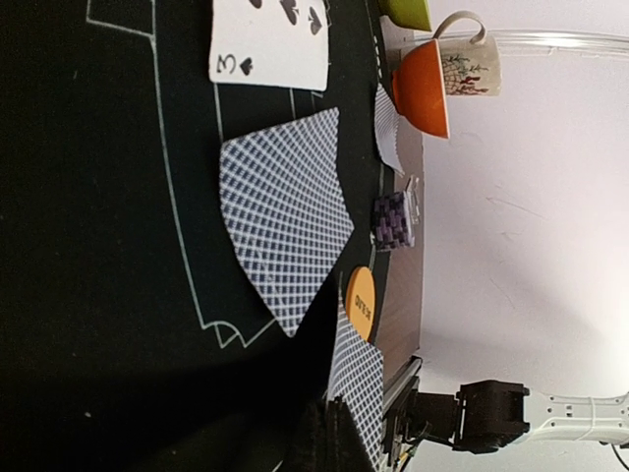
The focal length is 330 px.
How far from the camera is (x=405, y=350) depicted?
1.292ft

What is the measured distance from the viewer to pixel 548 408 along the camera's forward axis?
0.298 meters

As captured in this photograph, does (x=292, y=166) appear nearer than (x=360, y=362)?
Yes

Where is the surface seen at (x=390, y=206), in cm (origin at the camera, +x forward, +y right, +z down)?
(21.7, 4.5, -2.6)

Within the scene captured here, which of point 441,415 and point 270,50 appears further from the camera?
point 441,415

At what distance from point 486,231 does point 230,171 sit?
0.610m

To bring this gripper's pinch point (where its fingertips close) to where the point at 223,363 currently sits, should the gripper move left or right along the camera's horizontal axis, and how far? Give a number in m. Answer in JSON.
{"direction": "left", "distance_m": 0.028}

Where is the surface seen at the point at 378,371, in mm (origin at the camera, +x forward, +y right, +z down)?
(157, 27, 63)

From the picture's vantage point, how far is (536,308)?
1.732ft

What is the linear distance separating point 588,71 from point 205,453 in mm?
943

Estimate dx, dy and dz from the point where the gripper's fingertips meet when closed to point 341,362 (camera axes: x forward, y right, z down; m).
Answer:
(0.033, 0.006, -0.006)

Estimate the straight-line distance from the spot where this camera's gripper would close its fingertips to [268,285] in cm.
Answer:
4.4

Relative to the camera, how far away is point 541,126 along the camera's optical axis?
0.575 m

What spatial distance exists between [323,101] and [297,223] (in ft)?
0.218

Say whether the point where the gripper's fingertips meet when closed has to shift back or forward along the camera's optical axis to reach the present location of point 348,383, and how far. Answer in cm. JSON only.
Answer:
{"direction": "forward", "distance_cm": 3.2}

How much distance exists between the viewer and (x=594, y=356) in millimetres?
463

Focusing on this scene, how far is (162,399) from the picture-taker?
0.062 metres

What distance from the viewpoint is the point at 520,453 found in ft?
1.545

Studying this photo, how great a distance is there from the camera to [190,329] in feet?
0.237

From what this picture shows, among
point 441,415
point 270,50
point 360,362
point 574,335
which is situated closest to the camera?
point 270,50

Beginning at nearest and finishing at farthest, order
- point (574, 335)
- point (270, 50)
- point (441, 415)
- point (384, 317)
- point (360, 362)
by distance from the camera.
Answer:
point (270, 50)
point (360, 362)
point (384, 317)
point (441, 415)
point (574, 335)

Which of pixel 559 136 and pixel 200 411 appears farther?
pixel 559 136

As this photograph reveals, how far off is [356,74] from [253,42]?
13.0 cm

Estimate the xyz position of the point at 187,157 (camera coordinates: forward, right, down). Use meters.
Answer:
(0.071, -0.032, -0.021)

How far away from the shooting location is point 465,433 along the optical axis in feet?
1.042

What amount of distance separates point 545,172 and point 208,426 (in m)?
0.712
